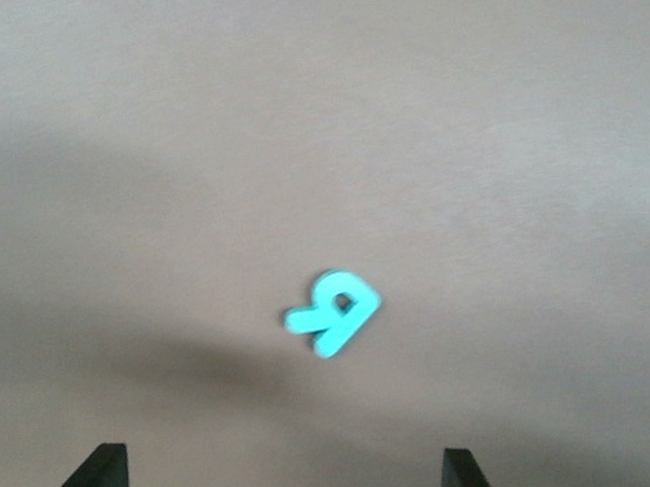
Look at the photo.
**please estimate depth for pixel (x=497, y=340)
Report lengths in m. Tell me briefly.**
The range from the camera to pixel (x=497, y=340) is 0.237 m.

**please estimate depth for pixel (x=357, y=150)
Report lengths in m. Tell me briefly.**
The range from the camera to pixel (x=357, y=150) is 0.220 m.

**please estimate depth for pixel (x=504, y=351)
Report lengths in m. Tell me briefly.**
The range from the camera to pixel (x=504, y=351) is 0.238 m.

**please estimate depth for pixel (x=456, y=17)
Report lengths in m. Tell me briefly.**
The range from the camera to pixel (x=456, y=17) is 0.218 m.

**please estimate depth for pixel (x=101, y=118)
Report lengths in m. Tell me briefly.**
The range from the camera to pixel (x=101, y=118) is 0.207 m.

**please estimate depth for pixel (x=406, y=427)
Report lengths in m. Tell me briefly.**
The range from the camera to pixel (x=406, y=427) is 0.237 m.

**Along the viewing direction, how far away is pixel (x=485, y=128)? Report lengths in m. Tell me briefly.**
The image puts pixel (x=485, y=128) at a depth of 0.225 m.

